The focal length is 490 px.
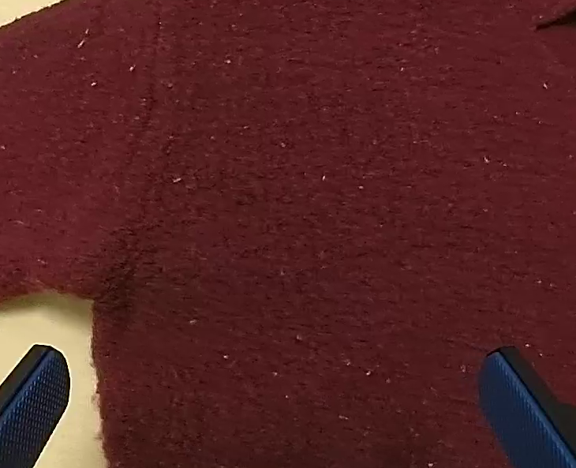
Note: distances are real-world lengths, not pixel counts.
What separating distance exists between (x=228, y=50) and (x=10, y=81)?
12.1 centimetres

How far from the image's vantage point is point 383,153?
0.705 feet

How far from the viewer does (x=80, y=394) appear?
0.190 meters

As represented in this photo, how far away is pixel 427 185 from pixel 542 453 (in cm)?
14.8

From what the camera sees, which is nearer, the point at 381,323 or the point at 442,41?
the point at 381,323

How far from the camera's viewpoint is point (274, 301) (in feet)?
0.628

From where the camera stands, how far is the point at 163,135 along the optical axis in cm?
21.2

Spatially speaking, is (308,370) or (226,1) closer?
(308,370)

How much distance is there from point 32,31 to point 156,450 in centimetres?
23.5

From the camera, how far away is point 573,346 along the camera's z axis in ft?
0.620

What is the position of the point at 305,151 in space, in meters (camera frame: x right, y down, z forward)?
(0.008, -0.036, 0.212)

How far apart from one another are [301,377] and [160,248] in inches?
3.00

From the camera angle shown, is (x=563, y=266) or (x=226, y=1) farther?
(x=226, y=1)

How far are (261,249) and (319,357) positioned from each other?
4.9 centimetres

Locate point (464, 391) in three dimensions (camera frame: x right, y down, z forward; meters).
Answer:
(0.073, 0.065, 0.184)

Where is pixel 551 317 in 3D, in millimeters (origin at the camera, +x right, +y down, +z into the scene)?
(117, 38, 193)

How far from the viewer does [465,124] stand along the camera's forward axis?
22.2 centimetres

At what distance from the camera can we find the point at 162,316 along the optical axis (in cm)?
18.8

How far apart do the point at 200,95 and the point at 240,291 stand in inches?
3.73

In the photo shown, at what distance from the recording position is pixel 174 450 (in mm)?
172

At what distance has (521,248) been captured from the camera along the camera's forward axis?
0.204m
